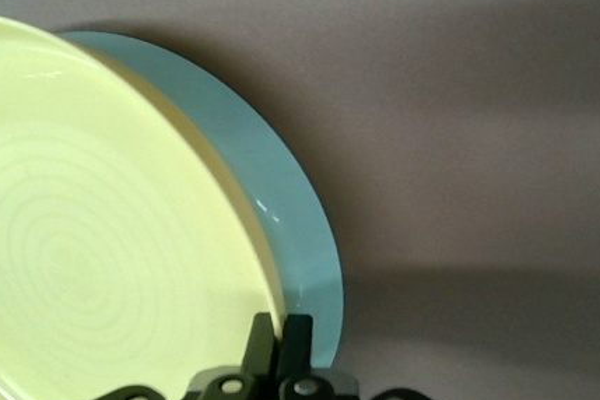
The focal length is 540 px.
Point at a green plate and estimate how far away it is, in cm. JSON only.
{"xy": [300, 234], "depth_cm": 17.5}
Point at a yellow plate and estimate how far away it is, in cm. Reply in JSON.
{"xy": [52, 234], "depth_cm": 19.3}
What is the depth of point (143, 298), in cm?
18.8
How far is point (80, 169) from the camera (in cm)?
17.7
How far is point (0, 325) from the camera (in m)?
0.218
